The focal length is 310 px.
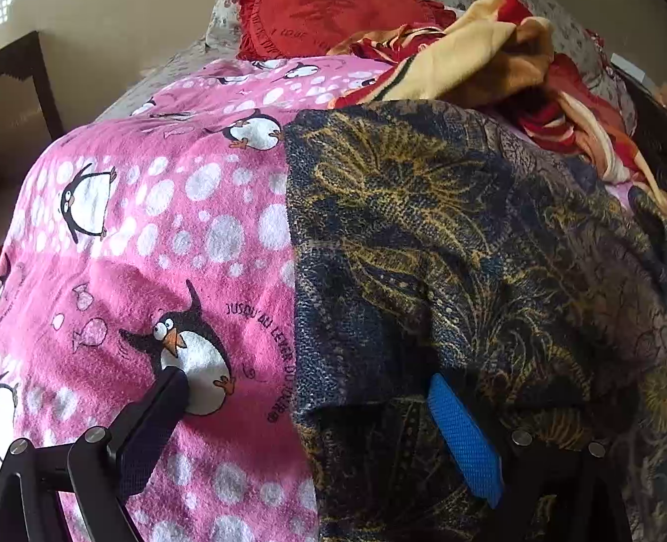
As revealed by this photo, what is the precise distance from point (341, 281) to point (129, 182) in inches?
5.35

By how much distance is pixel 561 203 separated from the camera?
133mm

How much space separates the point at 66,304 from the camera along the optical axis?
0.108m

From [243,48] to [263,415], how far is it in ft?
2.174

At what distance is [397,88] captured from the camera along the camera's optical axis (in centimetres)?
15.5

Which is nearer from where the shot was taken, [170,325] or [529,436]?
[529,436]

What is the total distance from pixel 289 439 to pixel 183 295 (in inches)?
3.00

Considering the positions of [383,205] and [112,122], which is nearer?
[383,205]

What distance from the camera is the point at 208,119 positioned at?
187mm

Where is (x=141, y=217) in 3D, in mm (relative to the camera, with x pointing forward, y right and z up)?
(135, -97, 29)

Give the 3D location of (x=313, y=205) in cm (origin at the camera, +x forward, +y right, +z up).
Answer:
(12.4, -0.8, 2.7)

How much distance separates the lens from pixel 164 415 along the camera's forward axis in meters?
0.080

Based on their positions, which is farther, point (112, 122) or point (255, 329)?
point (112, 122)

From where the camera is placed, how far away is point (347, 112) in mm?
125

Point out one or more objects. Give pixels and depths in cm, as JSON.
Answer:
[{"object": "pink penguin blanket", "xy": [192, 244], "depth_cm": 13.1}]

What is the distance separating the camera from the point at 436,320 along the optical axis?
11.2 cm

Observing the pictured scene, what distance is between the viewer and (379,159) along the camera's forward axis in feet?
0.396

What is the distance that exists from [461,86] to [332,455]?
20.7 centimetres
